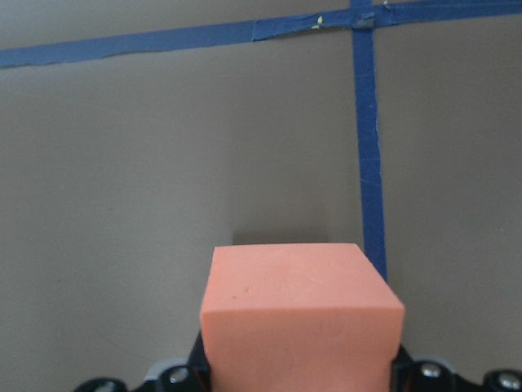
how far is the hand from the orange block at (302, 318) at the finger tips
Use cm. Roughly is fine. 5 cm
